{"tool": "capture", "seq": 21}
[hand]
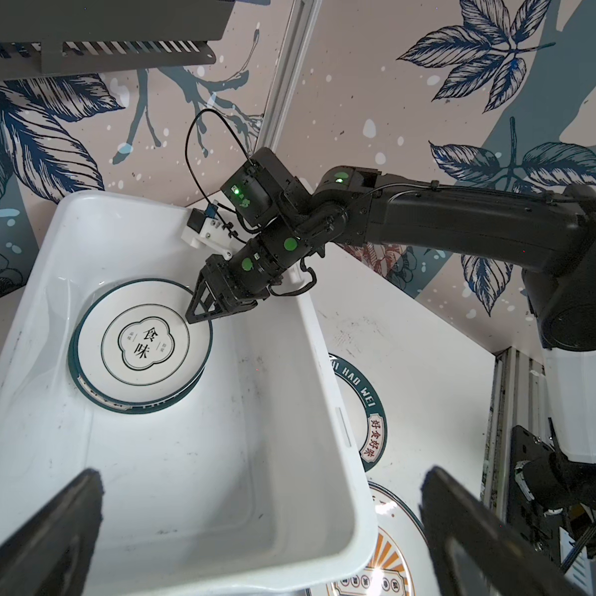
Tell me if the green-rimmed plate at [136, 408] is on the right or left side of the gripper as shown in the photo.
left
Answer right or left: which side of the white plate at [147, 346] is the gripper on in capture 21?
right
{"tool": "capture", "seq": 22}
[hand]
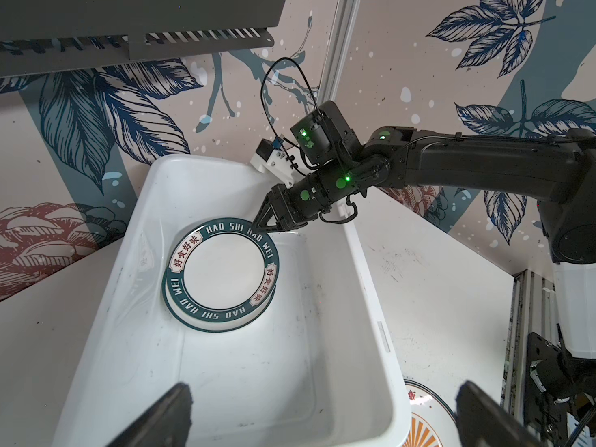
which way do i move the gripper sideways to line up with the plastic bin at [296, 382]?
left
